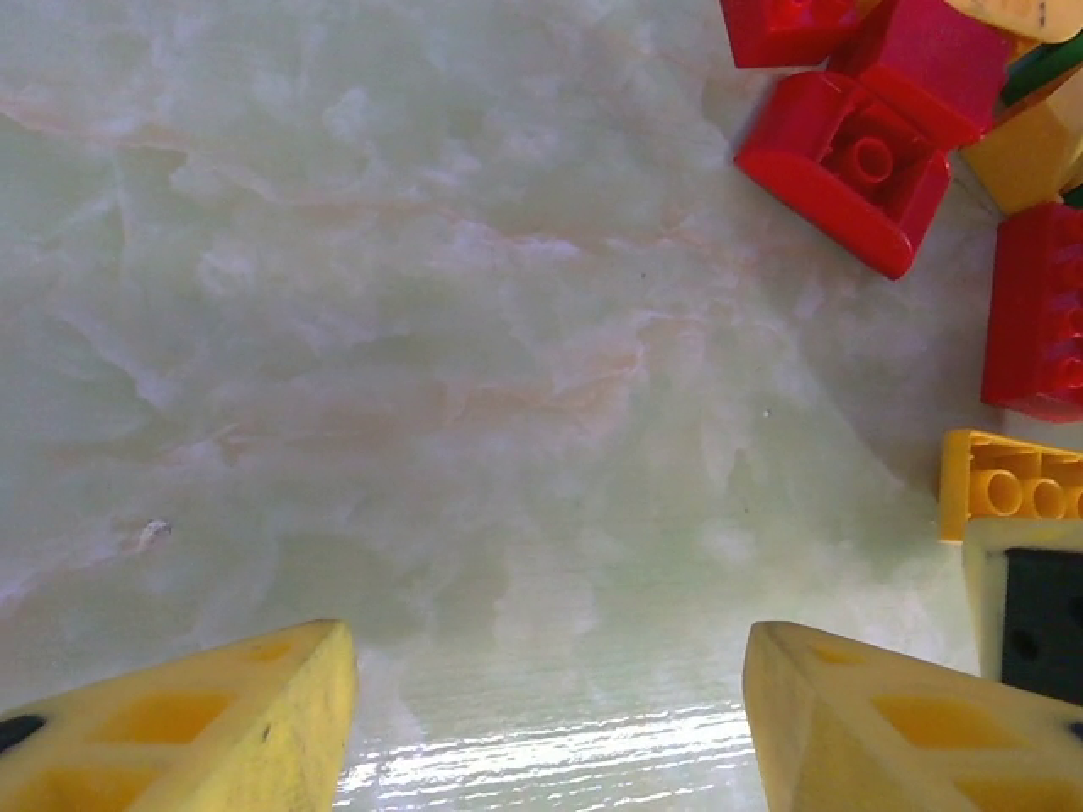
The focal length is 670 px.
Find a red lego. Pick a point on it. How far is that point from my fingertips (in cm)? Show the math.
Where the fingertips would meet: pixel (549, 613), depth ≈ 9.5 cm
Red lego: pixel (830, 148), depth ≈ 18.5 cm
Ahead = object depth - fingertip depth = 18.5 - 9.5 = 9.0 cm
Right of the fingertips ≈ 8.0 cm
Down from the fingertips ≈ -10.2 cm
Straight-line distance = sqrt(ahead^2 + right^2 + down^2) = sqrt(9.0^2 + 8.0^2 + (-10.2)^2) = 15.8 cm
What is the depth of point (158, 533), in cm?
15.3
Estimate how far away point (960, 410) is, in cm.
21.2
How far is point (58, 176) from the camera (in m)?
0.157
